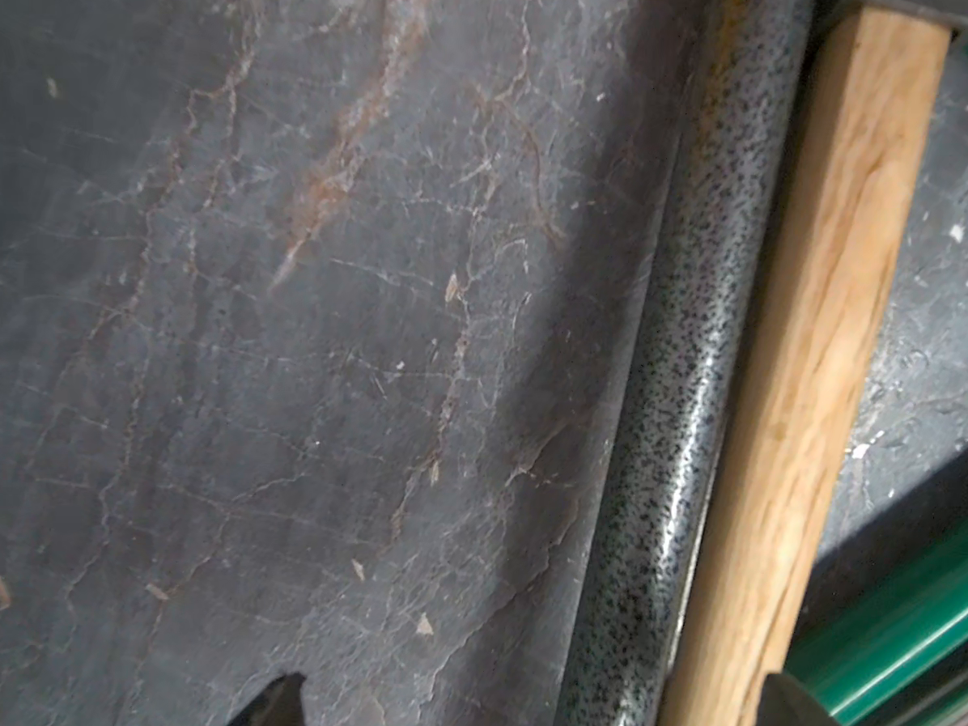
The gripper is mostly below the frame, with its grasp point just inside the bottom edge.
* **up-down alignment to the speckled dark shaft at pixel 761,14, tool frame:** 106 millimeters up
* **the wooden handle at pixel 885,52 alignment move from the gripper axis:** 79 millimeters right, 100 millimeters up
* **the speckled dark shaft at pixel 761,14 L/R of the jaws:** Right
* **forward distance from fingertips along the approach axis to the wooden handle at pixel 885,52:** 78 millimeters
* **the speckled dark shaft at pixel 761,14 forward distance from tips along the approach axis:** 79 millimeters
